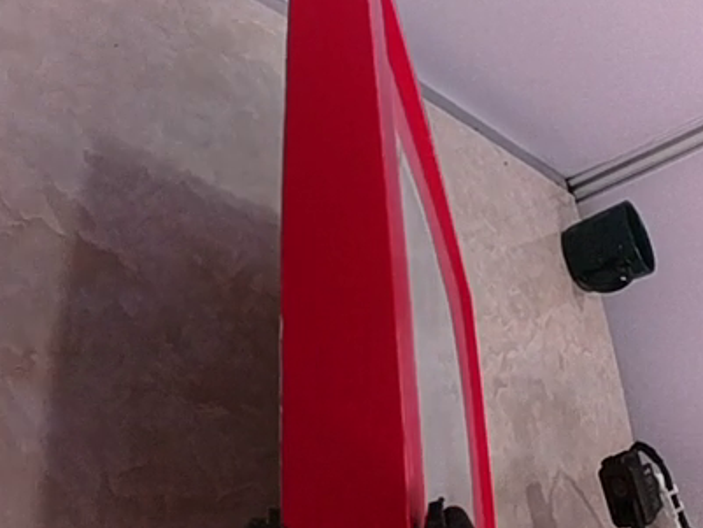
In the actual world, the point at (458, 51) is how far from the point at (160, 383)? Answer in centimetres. I'd say 42.8 centimetres.
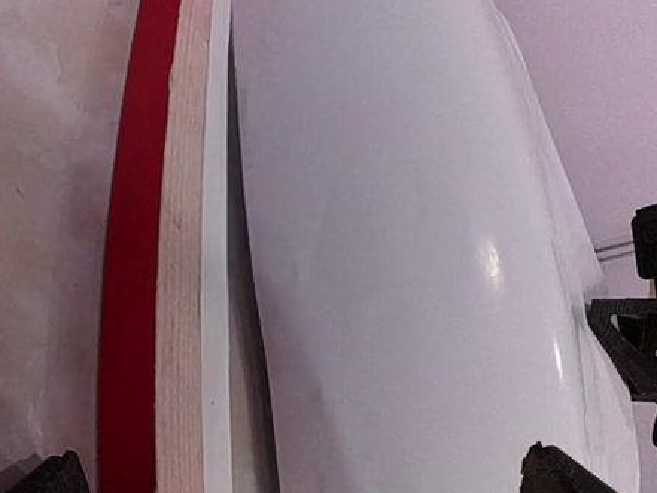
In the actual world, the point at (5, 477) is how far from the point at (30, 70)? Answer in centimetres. I'd say 9.6 centimetres.
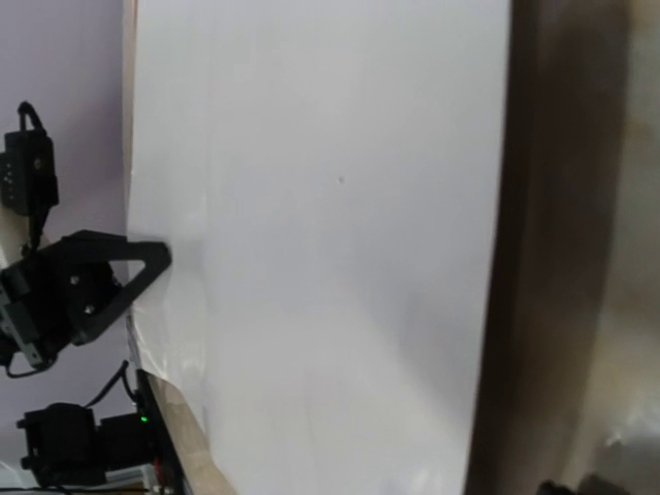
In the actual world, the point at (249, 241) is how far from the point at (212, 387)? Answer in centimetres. I'd say 12.2 centimetres.
